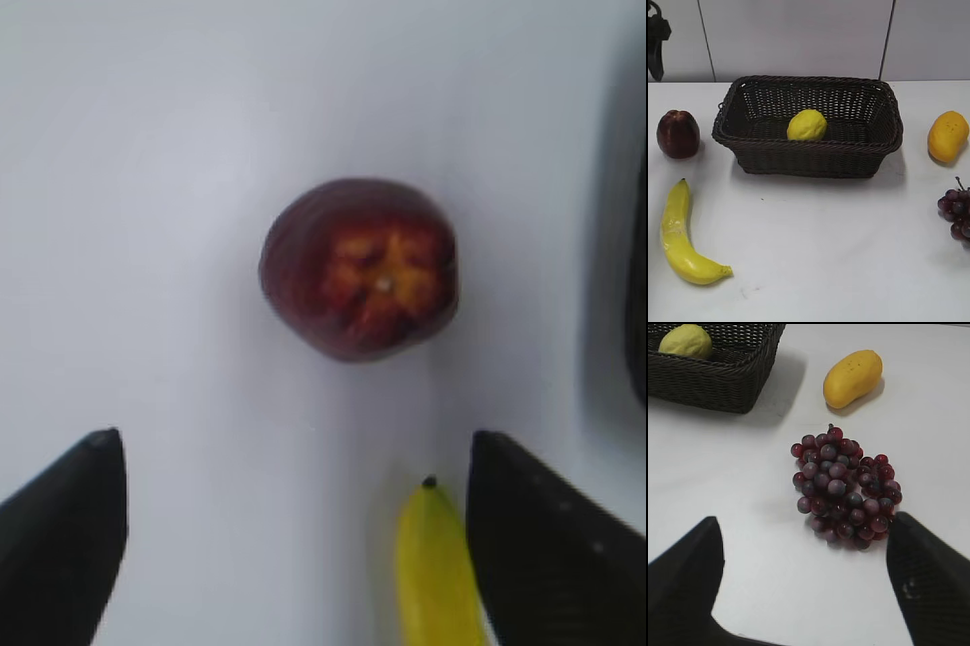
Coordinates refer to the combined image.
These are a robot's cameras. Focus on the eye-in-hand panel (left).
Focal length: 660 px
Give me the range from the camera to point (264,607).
27.9cm
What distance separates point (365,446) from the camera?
27.0cm
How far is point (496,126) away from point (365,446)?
13.4cm
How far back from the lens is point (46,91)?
24.1cm
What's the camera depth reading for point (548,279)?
26.3cm
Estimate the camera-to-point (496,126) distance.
25.3cm
